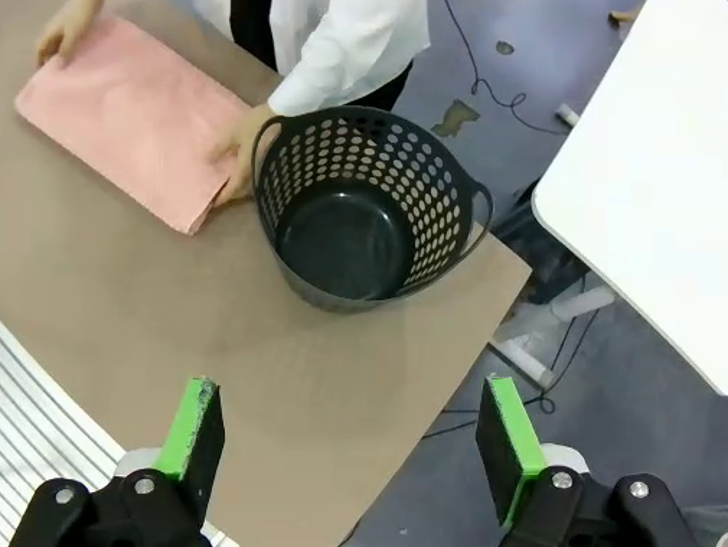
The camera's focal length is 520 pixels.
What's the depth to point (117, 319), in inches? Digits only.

26.8

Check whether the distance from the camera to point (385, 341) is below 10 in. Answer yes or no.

no

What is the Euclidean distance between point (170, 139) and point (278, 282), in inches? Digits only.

10.6

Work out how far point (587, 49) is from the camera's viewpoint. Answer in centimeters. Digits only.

217.4

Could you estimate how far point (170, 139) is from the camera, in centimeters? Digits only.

72.1

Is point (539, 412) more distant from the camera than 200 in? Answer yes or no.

no

